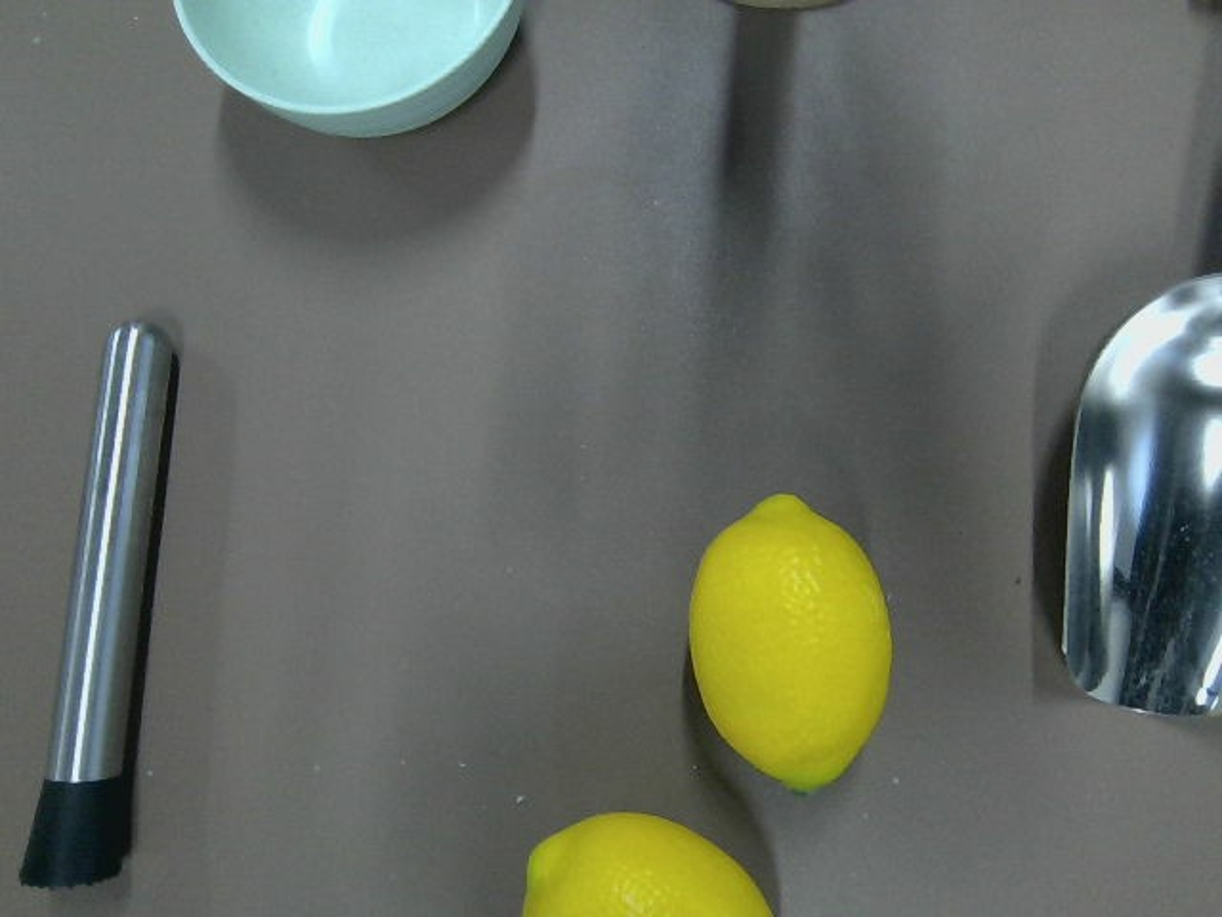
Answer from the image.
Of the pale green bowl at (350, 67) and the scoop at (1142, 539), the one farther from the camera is the pale green bowl.
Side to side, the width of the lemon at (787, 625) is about 7.3 cm.
